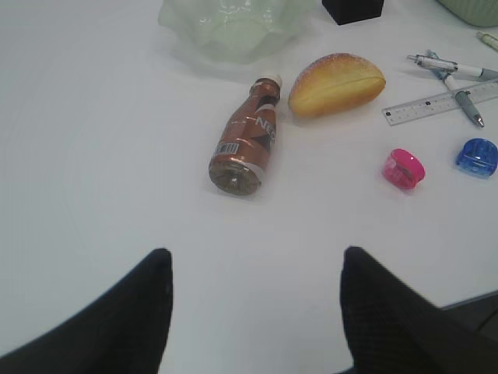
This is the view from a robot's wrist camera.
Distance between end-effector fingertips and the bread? 0.360m.
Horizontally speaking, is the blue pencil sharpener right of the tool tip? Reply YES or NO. YES.
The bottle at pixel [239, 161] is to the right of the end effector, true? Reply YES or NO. NO.
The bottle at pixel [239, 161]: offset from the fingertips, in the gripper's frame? Left by 0.014m, then down by 0.049m, then forward by 0.250m.
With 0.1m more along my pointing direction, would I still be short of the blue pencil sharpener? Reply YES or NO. YES.
